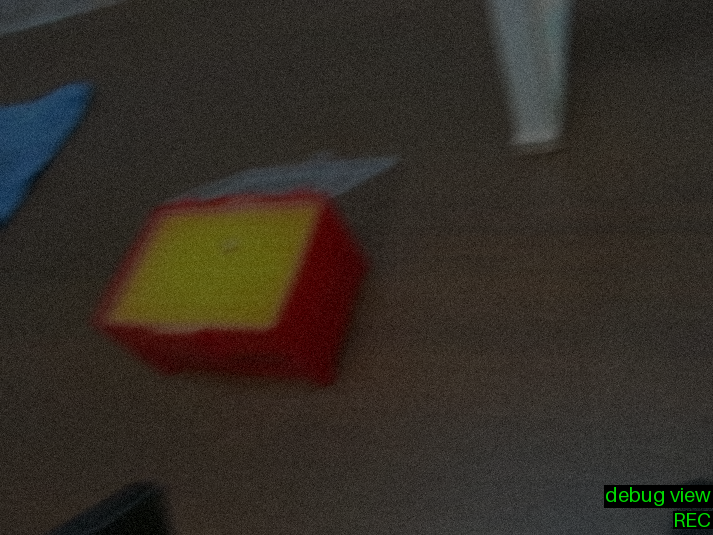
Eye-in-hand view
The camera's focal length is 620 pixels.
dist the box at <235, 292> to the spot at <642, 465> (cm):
20.7
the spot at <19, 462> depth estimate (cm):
40.0
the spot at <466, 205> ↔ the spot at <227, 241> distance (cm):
13.9
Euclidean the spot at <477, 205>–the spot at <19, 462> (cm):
32.4
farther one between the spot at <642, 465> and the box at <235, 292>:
box at <235, 292>
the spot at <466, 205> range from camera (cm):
37.1
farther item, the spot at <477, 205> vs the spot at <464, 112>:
spot at <464, 112>
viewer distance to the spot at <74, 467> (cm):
37.6
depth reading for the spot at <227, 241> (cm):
34.6
